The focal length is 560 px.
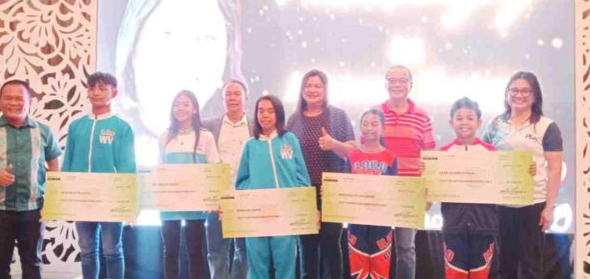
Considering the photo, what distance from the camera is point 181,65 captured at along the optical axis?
451 cm

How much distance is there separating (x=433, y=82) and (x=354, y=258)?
1.74 meters

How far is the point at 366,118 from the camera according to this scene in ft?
10.6

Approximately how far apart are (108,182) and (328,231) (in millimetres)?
1324

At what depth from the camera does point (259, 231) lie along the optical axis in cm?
317

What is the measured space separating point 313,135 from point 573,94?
6.92 ft

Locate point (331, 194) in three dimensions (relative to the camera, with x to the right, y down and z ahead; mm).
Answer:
(205, 312, 3187)

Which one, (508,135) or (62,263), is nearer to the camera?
(508,135)

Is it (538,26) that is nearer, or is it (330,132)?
(330,132)

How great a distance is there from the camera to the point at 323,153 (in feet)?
11.2

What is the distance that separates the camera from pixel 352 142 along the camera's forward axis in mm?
3398

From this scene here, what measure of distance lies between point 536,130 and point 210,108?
2.43 meters

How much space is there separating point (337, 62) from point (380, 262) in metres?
1.80

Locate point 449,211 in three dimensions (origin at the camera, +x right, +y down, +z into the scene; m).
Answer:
(0.85, 0.40, 3.09)

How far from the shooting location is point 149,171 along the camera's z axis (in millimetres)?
3549

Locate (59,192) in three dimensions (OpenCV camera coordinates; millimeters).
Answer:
(-1360, 307, 3282)

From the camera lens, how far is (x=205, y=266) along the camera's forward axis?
4327 mm

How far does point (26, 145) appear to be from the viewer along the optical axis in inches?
126

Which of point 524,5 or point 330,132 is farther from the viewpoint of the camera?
point 524,5

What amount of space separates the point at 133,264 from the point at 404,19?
285cm

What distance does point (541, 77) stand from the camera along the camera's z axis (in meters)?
4.20
